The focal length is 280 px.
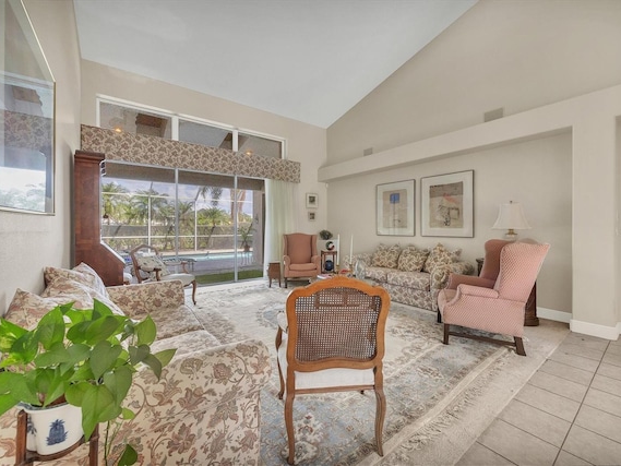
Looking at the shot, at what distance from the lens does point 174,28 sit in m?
3.44

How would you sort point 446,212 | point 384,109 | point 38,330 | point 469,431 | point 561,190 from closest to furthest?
point 38,330 → point 469,431 → point 561,190 → point 446,212 → point 384,109

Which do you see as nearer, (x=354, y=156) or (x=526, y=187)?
(x=526, y=187)

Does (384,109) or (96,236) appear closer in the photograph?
(96,236)

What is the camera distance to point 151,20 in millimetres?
3278

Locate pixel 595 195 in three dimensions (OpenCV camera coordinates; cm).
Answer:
(301, -39, 292)

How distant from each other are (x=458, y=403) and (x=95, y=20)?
17.2 ft

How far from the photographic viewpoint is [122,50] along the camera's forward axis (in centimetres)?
371

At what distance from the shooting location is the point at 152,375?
1.03 metres

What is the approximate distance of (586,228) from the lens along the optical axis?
2991 millimetres

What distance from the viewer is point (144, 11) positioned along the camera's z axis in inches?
124

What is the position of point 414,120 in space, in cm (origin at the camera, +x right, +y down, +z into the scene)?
(183, -198, 487)

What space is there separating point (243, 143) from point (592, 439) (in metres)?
5.59

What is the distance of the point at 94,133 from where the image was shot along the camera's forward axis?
382 cm

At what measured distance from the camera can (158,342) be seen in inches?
70.8

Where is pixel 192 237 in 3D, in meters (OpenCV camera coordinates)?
(-2.19, 0.08, 5.13)

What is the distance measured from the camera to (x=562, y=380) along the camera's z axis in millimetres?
2130

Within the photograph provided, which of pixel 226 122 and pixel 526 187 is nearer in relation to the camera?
pixel 526 187

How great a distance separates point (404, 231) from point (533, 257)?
8.78 ft

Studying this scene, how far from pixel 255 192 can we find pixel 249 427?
4.91 meters

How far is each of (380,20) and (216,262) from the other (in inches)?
197

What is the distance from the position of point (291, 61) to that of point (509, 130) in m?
3.23

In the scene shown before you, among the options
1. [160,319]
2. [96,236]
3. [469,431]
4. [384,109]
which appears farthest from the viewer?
[384,109]
